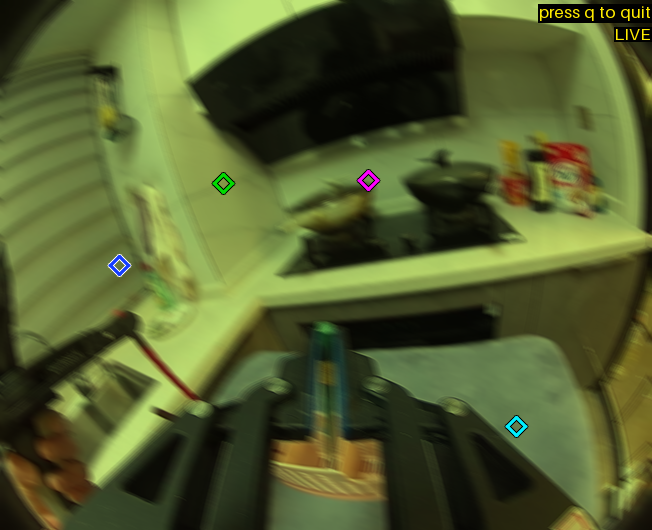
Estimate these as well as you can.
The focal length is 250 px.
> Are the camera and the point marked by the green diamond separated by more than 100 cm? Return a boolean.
false
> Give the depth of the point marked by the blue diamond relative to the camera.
81.0 cm
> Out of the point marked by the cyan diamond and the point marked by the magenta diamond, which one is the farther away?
the point marked by the magenta diamond
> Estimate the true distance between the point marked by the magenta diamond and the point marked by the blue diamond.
116.1 cm
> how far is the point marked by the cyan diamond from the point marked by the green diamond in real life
105.4 cm
